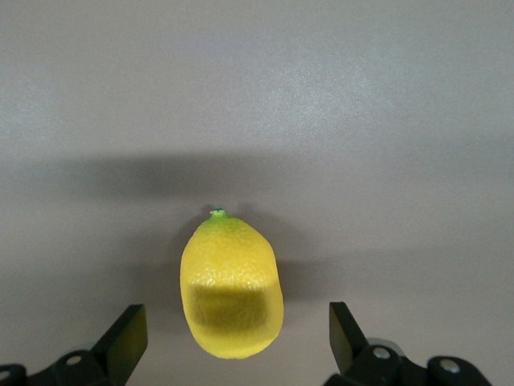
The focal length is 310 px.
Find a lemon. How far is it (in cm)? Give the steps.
Pixel: (230, 293)
Edges: (215, 209), (243, 357)
Size in the image = √((243 - 215)² + (357 - 209)²) = 151 px
Actual size ≈ 8.9 cm
Depth = focal length × actual size / size in the image = 310 × 8.9 / 151 = 18.3 cm
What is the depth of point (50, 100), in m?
0.20
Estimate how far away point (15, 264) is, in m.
0.22
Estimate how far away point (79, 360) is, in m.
0.10
